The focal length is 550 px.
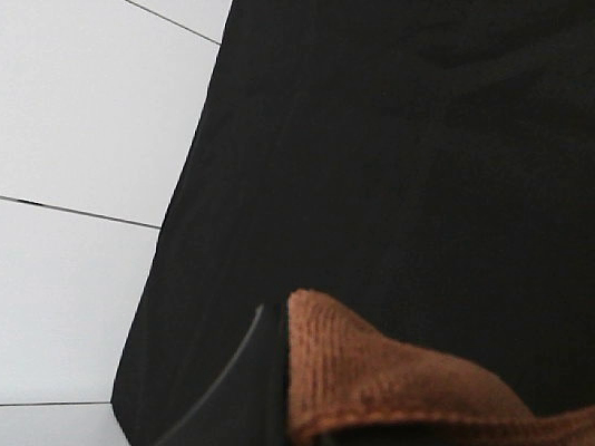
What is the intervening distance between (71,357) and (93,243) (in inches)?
8.06

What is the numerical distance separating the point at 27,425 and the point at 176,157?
1.680 ft

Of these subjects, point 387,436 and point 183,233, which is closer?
point 387,436

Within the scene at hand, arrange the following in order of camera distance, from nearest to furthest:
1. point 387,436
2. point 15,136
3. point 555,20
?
point 387,436
point 555,20
point 15,136

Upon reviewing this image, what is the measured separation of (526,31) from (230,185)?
516 millimetres

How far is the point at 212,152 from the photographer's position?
984mm

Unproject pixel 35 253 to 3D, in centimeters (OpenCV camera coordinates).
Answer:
(-40.3, 4.7, 84.8)

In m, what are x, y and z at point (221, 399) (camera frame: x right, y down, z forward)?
(-0.011, 0.026, 0.081)

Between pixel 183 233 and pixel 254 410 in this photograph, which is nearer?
pixel 254 410

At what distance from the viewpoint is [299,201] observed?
2.568 ft

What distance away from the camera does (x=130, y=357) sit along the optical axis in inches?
41.65

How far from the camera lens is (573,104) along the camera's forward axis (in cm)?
51.6

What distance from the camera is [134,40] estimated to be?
2.768 feet

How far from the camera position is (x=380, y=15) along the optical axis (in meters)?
0.72

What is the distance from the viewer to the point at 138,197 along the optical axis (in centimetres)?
92.7

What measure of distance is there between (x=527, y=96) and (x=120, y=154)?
61.4 cm

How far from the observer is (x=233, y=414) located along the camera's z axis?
77 mm
